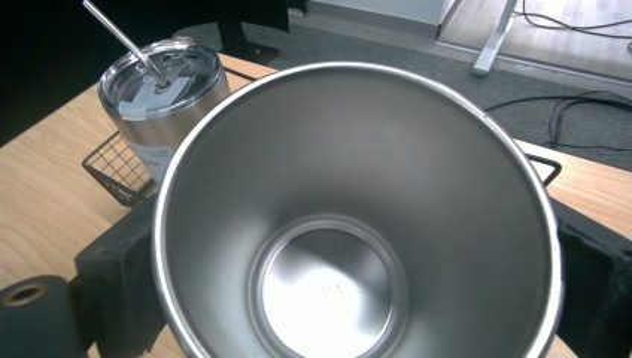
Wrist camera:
I'd like the distance from the camera to the lidded tumbler near (160, 96). Spell it out.
nine inches
I'd like the distance from the camera to point (40, 155). Spell it out.
seventeen inches
I'd like the distance from the camera to point (108, 97). Spell it out.
eight inches
I'd like the distance from the camera to the empty cup near (351, 224). Spell it out.
four inches
I'd like the distance from the camera to the metal straw near (122, 38). Spell it out.
nine inches
I'd like the distance from the camera to point (458, 233). Spell it out.
three inches
At what distance from the camera does point (596, 182) appear? Spell it out.
thirteen inches
Depth of point (36, 176) from the viewer? Spell it out.
sixteen inches
